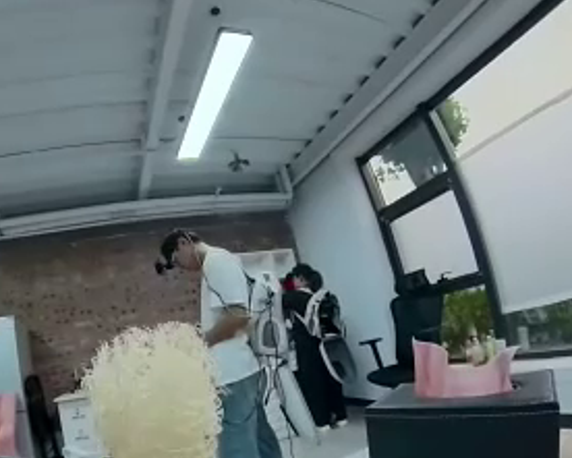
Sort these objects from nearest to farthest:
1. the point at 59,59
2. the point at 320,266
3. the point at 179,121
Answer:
the point at 59,59 < the point at 179,121 < the point at 320,266

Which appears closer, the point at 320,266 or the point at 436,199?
the point at 436,199

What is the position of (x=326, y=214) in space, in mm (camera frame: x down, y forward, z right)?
(-169, 3889, 466)

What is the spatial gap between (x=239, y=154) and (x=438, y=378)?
11.161 ft

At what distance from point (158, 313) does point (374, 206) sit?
254.9 cm

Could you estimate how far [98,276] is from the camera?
2.870 meters

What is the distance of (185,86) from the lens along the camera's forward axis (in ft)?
7.803

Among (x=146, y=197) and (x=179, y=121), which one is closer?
(x=179, y=121)

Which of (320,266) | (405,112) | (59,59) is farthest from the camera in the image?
(320,266)

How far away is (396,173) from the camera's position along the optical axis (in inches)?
133.00

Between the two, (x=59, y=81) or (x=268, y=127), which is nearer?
(x=59, y=81)

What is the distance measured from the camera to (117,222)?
10.133 feet

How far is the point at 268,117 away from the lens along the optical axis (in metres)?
3.150

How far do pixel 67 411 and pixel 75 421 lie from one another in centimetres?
11.8

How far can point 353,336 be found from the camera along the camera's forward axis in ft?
11.440

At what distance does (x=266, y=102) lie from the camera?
9.674 feet

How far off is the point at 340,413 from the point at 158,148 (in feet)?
10.093

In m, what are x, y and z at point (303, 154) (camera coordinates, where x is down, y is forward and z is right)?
(-0.867, 3.907, 0.222)

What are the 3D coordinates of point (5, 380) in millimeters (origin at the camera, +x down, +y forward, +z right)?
(1148, 1576, -2158)

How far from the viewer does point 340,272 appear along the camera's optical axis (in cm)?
370.5

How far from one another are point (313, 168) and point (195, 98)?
2.162 m

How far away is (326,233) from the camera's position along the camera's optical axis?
3.905 meters

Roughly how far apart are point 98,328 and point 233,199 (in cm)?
207.7
